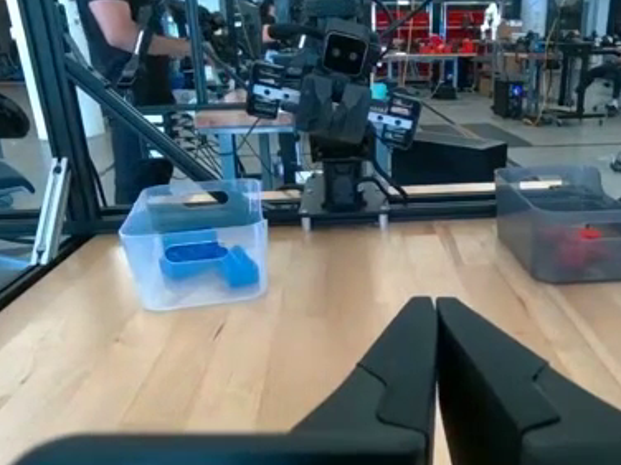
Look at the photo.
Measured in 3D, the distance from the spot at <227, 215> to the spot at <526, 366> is 0.649 m.
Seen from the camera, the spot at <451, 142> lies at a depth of 2.623 m.
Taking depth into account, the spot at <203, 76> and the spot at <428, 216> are 1.479 m apart.
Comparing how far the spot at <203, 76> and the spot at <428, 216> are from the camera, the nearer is the spot at <428, 216>.
